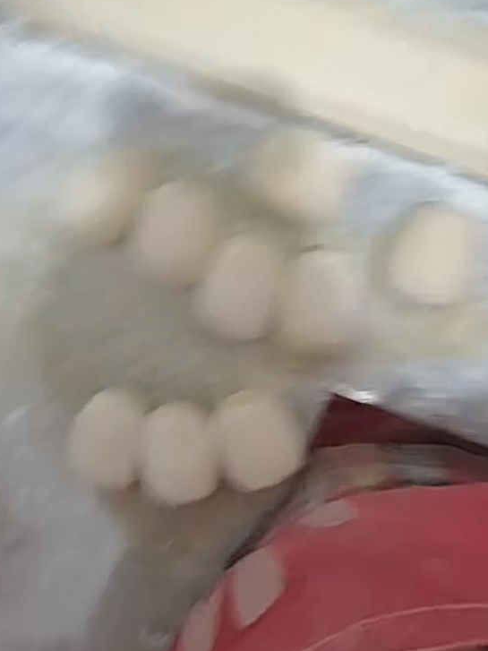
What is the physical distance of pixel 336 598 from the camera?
0.906ft

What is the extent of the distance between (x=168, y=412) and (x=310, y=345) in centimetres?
10.5

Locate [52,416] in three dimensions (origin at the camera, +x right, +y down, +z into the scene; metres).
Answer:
(-0.135, 0.064, 0.424)

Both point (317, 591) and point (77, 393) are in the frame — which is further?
point (77, 393)

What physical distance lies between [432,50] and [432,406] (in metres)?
0.226

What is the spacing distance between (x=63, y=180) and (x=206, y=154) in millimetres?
99

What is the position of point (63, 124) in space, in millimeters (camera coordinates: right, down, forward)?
(-124, -136, 428)

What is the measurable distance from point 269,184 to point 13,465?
0.875ft

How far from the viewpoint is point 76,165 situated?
0.424 meters

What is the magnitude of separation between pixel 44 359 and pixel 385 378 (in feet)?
0.769

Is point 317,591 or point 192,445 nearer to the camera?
point 317,591

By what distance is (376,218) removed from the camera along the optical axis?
1.376 ft

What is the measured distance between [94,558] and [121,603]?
0.039m

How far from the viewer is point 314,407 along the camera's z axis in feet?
1.406

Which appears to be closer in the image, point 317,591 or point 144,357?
point 317,591

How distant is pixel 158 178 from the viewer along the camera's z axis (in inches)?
16.22

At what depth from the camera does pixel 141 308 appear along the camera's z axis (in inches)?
16.25

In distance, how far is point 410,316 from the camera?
42.4 cm

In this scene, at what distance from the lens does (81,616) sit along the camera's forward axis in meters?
0.434

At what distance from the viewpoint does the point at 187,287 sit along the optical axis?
1.351 ft

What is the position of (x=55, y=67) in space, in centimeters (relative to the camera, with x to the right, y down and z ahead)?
(-12.9, -17.4, 42.9)
